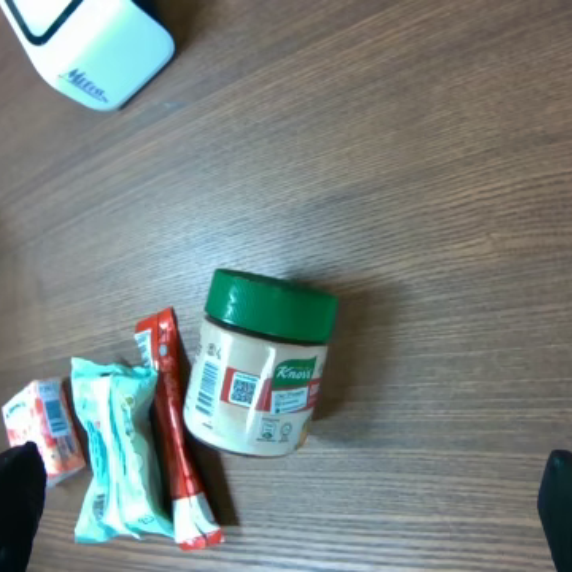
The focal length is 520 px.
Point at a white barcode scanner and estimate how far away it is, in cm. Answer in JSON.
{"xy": [97, 45], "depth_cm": 34.1}
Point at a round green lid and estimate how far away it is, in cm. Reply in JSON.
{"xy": [277, 309], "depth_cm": 23.9}
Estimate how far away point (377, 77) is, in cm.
28.4
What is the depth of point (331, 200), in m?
0.295
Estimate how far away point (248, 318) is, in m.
0.240
